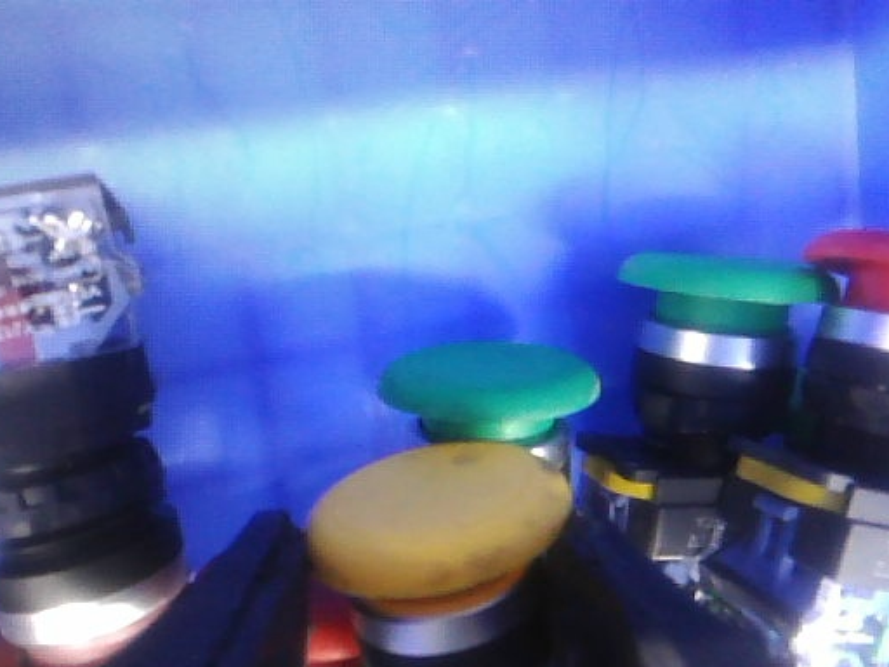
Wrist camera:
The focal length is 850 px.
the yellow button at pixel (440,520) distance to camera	10.9 centimetres.
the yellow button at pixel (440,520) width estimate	3.5 centimetres.
